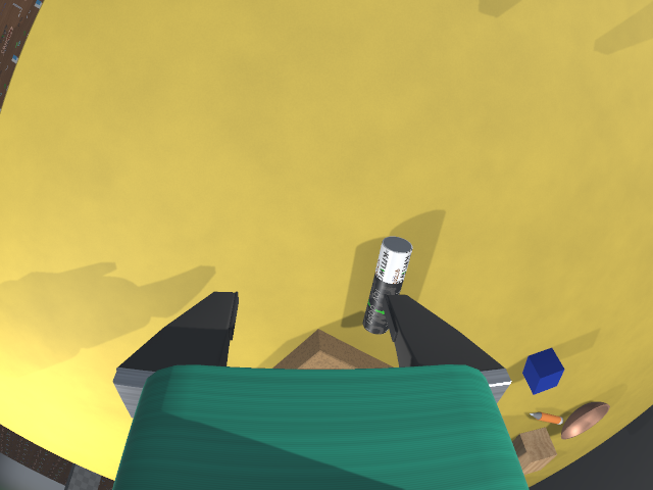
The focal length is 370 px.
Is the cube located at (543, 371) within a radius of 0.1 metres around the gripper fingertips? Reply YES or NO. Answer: NO
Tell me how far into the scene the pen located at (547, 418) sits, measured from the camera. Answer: From the viewpoint of this photo, the pen located at (547, 418) is 0.345 metres away.
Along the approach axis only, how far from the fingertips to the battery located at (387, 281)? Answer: For the fingertips to be even with the battery located at (387, 281), the arm must advance 0.063 metres.
